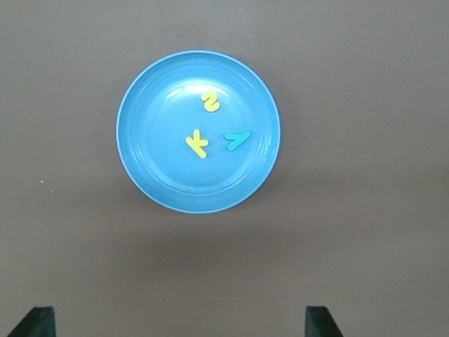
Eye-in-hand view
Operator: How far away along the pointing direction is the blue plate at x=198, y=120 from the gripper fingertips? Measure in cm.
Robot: 36.9
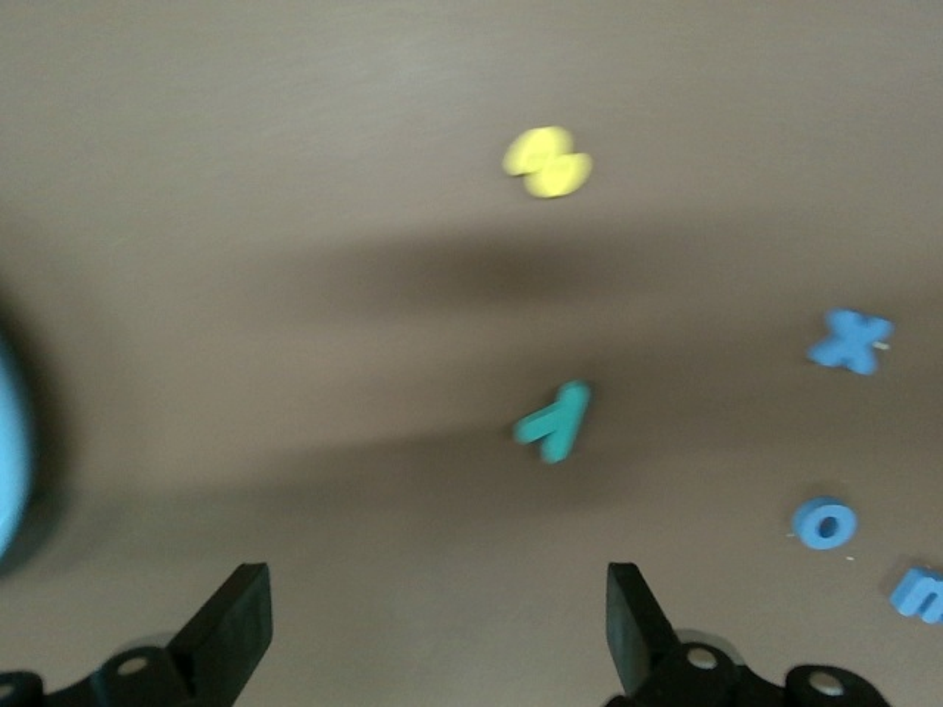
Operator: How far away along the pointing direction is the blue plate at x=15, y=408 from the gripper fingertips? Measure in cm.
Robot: 4.6
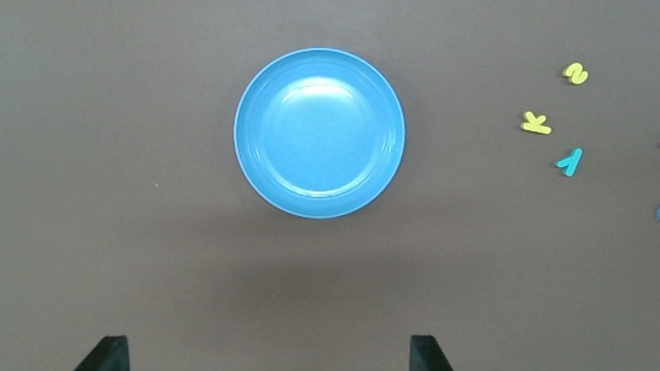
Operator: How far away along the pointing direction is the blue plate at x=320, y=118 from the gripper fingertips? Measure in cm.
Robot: 41.1
